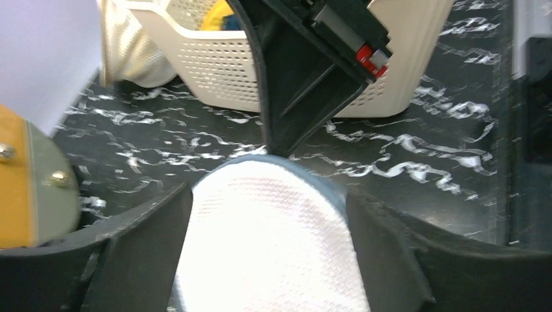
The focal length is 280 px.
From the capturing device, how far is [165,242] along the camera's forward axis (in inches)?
4.50

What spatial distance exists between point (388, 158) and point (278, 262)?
238 mm

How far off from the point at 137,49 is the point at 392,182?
422 mm

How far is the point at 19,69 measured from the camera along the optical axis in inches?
19.16

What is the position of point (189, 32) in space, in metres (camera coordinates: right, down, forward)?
(-0.090, -0.138, 0.306)

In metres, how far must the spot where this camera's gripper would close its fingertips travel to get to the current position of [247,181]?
0.05

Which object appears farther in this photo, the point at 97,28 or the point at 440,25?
the point at 97,28

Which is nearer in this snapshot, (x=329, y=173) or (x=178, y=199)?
(x=178, y=199)

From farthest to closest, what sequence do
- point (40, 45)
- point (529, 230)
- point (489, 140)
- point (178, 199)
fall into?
point (40, 45), point (489, 140), point (529, 230), point (178, 199)

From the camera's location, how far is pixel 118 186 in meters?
0.43

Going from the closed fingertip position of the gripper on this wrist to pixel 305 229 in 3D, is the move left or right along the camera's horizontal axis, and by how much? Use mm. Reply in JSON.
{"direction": "right", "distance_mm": 24}

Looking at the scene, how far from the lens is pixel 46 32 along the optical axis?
20.18 inches

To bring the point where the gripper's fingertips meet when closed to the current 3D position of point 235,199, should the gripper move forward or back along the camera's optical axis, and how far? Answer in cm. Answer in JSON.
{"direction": "forward", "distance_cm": 5.5}

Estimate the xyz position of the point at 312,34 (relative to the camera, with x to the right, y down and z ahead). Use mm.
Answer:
(21, -63, 141)

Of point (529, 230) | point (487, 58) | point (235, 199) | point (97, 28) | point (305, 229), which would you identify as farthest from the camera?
point (97, 28)

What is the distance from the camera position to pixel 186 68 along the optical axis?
0.38m

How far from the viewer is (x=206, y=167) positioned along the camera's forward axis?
1.356 feet

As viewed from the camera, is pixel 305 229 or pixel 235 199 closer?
pixel 305 229

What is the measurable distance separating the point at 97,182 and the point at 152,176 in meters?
0.10

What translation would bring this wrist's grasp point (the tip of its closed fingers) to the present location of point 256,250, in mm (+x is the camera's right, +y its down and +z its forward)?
(-8, 44, 44)

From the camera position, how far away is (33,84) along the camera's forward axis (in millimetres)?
509

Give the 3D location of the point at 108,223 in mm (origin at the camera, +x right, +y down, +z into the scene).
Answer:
(-55, 22, 94)

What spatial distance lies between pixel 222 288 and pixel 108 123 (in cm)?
43.1

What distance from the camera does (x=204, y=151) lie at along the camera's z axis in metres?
0.43

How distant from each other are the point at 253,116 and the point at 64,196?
29.0 cm

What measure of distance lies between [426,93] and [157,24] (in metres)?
0.36

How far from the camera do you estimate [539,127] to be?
0.34m
